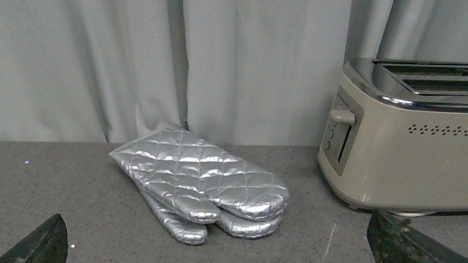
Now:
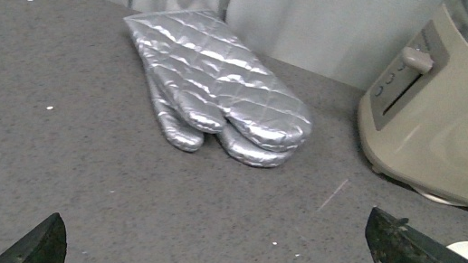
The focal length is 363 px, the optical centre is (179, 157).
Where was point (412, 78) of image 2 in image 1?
[346, 129]
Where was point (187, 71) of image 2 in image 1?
[174, 179]
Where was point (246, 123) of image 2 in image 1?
[236, 205]
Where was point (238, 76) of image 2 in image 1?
[215, 169]
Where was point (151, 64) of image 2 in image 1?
[144, 183]
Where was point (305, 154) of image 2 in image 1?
[292, 214]
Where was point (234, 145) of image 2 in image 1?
[233, 227]
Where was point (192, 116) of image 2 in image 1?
[192, 214]
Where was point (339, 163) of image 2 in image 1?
[322, 211]
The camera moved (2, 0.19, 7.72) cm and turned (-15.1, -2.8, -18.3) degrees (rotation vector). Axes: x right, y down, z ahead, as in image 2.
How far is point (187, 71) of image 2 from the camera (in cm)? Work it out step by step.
Same point in image 1: (174, 179)
Lens distortion: small
With the camera's turn undone = (174, 179) rotated by (15.1, 2.8, 18.3) degrees = (200, 84)
Disparity in x = 200 - 187 = 13 px
Pixels from centre = 200 - 179 = 21 px
Depth = (focal length × move right - pixels from centre × move ahead) / disparity = (363 × 2 - 21 × 7.72) / 13 = (726 - 162.12) / 13 = 563.88 / 13 = 43.4 cm
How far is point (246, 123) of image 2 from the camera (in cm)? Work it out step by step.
Same point in image 1: (236, 205)
Lens distortion: small
With the camera's turn undone = (236, 205) rotated by (15.1, 2.8, 18.3) degrees = (251, 129)
Disparity in y = 129 - 123 = 6 px, too small to triangulate
Depth by eye ≈ 39.7 cm
